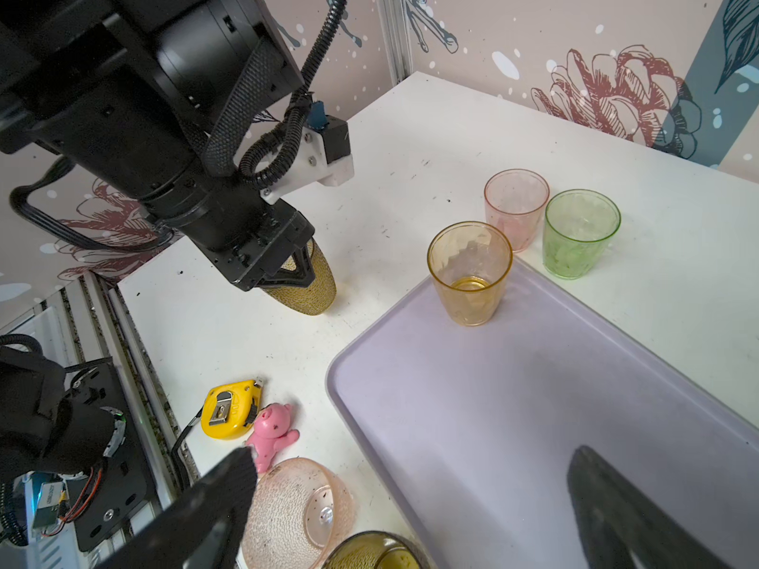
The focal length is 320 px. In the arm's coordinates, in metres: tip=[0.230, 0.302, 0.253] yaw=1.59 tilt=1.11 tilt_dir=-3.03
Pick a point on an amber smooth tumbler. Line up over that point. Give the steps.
Amber smooth tumbler: pixel (453, 253)
Where the gripper would land: (455, 507)
Gap right in the image ≈ 0.020 m
Gap up in the image ≈ 0.227 m
Image right, in the arm's axes = (cos(yaw), sin(yaw)) = (cos(1.59), sin(1.59)) = (-0.019, 1.000)
Image up, in the arm's axes = (-sin(yaw), cos(yaw)) = (-1.000, -0.019)
Move = gap right × image right + gap up × image up = 0.020 × (-0.019, 1.000) + 0.227 × (-1.000, -0.019) = (-0.227, 0.016) m
Goal = tip + move = (0.230, 0.302) + (-0.227, 0.016) = (0.003, 0.318) m
Distance to move = √((-0.227)² + 0.016²) = 0.228 m
Lined up already (within 0.02 m)? 0.228 ≥ 0.02, so no
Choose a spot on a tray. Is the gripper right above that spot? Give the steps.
Tray: pixel (472, 409)
Where the gripper would land: (455, 507)
Gap right in the image ≈ 0.023 m
Gap up in the image ≈ 0.078 m
Image right, in the arm's axes = (cos(yaw), sin(yaw)) = (cos(1.59), sin(1.59)) = (-0.019, 1.000)
Image up, in the arm's axes = (-sin(yaw), cos(yaw)) = (-1.000, -0.019)
Move = gap right × image right + gap up × image up = 0.023 × (-0.019, 1.000) + 0.078 × (-1.000, -0.019) = (-0.078, 0.022) m
Goal = tip + move = (0.230, 0.302) + (-0.078, 0.022) = (0.152, 0.324) m
Distance to move = √((-0.078)² + 0.022²) = 0.081 m
Lined up (within 0.02 m)? 0.081 ≥ 0.02, so no
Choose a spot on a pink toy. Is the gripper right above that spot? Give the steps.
Pink toy: pixel (273, 435)
Where the gripper would land: (455, 507)
Gap right in the image ≈ -0.176 m
Gap up in the image ≈ 0.058 m
Image right, in the arm's axes = (cos(yaw), sin(yaw)) = (cos(1.59), sin(1.59)) = (-0.019, 1.000)
Image up, in the arm's axes = (-sin(yaw), cos(yaw)) = (-1.000, -0.019)
Move = gap right × image right + gap up × image up = -0.176 × (-0.019, 1.000) + 0.058 × (-1.000, -0.019) = (-0.055, -0.177) m
Goal = tip + move = (0.230, 0.302) + (-0.055, -0.177) = (0.175, 0.125) m
Distance to move = √((-0.055)² + (-0.177)²) = 0.185 m
Lined up (within 0.02 m)? 0.185 ≥ 0.02, so no
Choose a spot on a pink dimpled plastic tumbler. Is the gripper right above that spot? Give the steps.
Pink dimpled plastic tumbler: pixel (516, 192)
Where the gripper would land: (455, 507)
Gap right in the image ≈ 0.108 m
Gap up in the image ≈ 0.313 m
Image right, in the arm's axes = (cos(yaw), sin(yaw)) = (cos(1.59), sin(1.59)) = (-0.019, 1.000)
Image up, in the arm's axes = (-sin(yaw), cos(yaw)) = (-1.000, -0.019)
Move = gap right × image right + gap up × image up = 0.108 × (-0.019, 1.000) + 0.313 × (-1.000, -0.019) = (-0.315, 0.102) m
Goal = tip + move = (0.230, 0.302) + (-0.315, 0.102) = (-0.085, 0.404) m
Distance to move = √((-0.315)² + 0.102²) = 0.331 m
Lined up (within 0.02 m)? 0.331 ≥ 0.02, so no
